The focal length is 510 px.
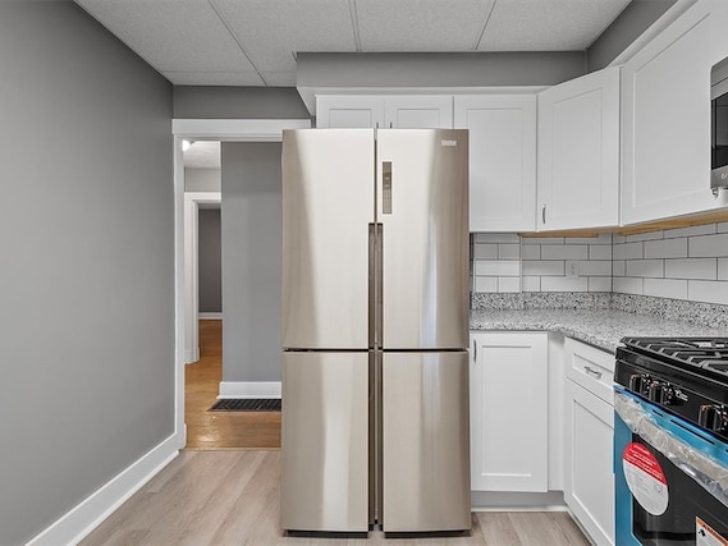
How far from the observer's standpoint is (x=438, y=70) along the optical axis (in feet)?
8.90

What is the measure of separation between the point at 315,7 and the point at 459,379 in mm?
1745

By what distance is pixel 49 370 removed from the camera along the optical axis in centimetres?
209

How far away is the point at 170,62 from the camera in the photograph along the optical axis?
2.89 metres

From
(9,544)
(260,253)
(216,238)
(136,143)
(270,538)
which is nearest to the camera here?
(9,544)

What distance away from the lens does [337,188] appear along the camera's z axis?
2.18 m

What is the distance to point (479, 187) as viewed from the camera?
8.86ft

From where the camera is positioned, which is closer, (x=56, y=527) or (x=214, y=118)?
(x=56, y=527)

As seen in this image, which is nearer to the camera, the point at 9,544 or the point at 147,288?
the point at 9,544

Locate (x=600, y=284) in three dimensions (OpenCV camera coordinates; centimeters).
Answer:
(137, 7, 290)

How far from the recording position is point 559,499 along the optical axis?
7.97 ft

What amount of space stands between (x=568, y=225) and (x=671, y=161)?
684 mm

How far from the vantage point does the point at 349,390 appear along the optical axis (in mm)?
2190

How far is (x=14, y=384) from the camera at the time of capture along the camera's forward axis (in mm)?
1899

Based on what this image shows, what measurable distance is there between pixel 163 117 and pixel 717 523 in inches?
127

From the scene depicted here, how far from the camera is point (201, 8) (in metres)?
2.27

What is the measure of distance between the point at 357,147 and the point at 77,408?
167 centimetres

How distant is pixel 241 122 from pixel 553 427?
2553 millimetres

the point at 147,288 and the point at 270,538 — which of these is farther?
the point at 147,288

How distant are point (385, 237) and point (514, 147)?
1003 mm

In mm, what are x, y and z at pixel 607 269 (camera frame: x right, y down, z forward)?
(1409, -22, 2907)

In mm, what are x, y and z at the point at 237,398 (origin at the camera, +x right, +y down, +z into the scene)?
(-1102, 1094, 4472)

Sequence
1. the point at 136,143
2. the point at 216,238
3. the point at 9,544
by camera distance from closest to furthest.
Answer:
the point at 9,544
the point at 136,143
the point at 216,238
